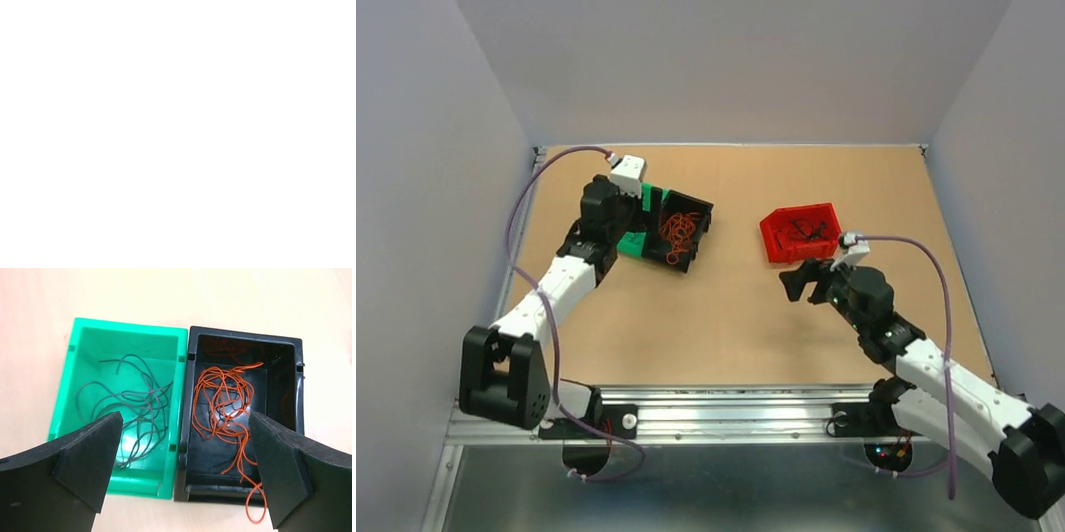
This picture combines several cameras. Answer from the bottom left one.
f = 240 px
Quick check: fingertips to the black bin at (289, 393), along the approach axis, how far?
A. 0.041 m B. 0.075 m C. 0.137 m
B

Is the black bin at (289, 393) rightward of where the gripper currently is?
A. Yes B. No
A

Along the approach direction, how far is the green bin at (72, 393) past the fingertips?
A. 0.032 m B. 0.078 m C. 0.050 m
B

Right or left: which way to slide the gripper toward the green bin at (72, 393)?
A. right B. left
B

